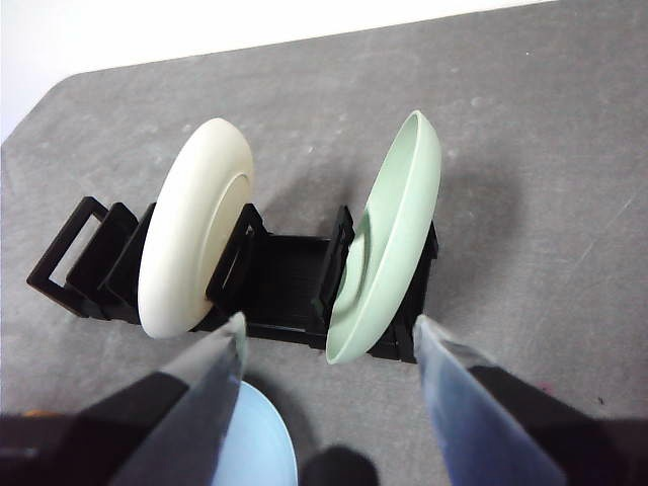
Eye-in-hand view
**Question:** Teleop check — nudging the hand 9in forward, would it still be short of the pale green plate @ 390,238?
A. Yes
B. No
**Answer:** B

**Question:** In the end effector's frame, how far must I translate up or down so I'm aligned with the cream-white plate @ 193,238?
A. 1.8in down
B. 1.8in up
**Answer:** A

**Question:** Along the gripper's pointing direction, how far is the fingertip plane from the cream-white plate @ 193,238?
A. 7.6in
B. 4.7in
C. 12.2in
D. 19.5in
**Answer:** A

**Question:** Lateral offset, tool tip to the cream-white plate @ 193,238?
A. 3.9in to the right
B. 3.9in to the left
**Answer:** B

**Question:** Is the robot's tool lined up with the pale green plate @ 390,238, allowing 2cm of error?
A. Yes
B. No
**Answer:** B

